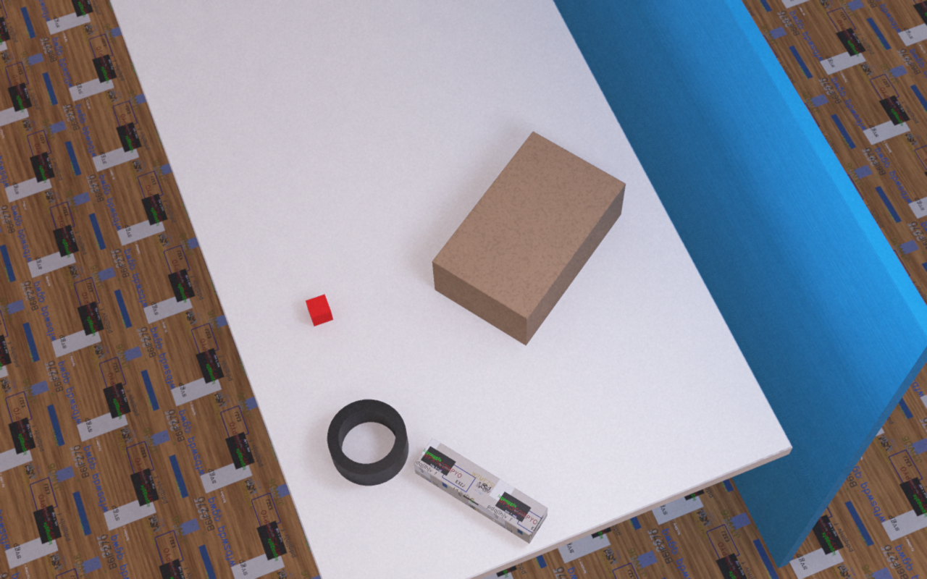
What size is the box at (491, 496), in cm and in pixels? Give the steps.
Physical span ≈ 18.4 cm
Edge pixels: (421, 453), (539, 526)
Apparent span = √((539 − 421)² + (526 − 453)²) = 139 px
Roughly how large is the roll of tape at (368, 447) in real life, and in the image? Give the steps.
Physical span ≈ 11.4 cm
Edge pixels: (359, 400), (376, 484)
Apparent span = √((376 − 359)² + (484 − 400)²) = 86 px
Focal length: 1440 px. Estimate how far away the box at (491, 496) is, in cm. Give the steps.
Depth = focal length × physical span / apparent span = 1440 × 18.4 / 139 = 190.6 cm
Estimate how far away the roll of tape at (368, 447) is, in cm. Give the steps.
Depth = focal length × physical span / apparent span = 1440 × 11.4 / 86 = 190.9 cm
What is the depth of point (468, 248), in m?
1.982
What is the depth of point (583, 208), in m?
2.005
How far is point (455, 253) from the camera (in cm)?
197.9
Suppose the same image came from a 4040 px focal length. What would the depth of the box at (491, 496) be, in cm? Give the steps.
Depth = focal length × physical span / apparent span = 4040 × 18.4 / 139 = 534.8 cm
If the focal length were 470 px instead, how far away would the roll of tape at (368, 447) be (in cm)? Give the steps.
Depth = focal length × physical span / apparent span = 470 × 11.4 / 86 = 62.3 cm
